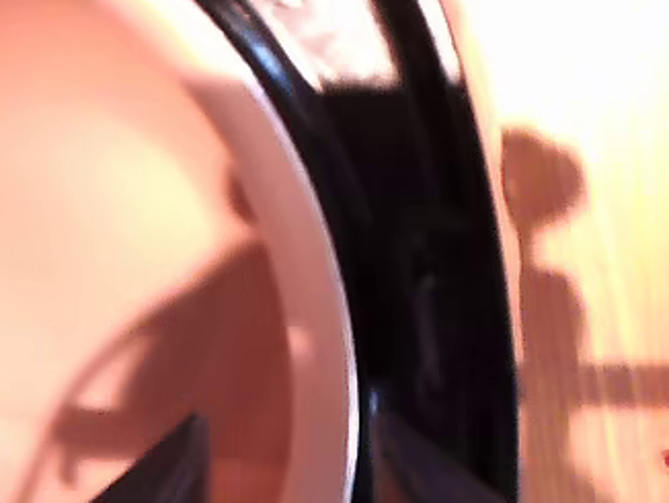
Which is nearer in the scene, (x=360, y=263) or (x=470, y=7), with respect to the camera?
(x=360, y=263)

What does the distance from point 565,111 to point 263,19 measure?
0.617 feet

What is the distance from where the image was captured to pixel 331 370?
5.59 inches

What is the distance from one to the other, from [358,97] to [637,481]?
0.771ft

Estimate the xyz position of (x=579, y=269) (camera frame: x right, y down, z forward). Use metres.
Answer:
(0.082, 0.006, 0.323)

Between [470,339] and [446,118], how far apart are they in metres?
0.04

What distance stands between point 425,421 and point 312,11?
0.07m

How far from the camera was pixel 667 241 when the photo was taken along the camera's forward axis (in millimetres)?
319

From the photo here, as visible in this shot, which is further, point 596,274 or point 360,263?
point 596,274

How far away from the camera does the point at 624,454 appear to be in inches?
13.12

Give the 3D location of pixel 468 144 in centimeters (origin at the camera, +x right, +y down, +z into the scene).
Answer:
(2.1, -1.7, 14.8)

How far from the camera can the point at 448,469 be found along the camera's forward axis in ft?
0.37

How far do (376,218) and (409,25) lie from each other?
3.1 cm

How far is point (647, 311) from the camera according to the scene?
1.062ft

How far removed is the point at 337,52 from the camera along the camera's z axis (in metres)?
0.15

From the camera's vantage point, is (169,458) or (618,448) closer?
(169,458)

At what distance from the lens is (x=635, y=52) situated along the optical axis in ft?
1.01

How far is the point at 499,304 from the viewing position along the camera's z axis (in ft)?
0.49

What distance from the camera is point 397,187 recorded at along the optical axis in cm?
15.0

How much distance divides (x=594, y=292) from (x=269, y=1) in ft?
0.69

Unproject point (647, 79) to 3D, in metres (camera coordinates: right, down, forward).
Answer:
(0.100, -0.056, 0.309)
